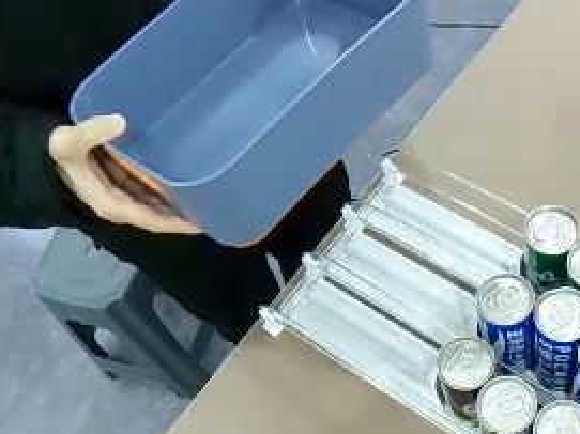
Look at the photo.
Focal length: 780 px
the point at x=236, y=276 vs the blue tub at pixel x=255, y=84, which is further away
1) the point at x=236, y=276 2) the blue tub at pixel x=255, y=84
1
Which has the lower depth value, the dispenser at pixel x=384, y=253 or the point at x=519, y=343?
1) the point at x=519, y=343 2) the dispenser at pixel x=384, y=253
1
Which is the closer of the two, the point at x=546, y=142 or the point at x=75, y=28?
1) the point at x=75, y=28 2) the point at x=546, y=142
1
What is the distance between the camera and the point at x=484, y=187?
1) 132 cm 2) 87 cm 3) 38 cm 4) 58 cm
2
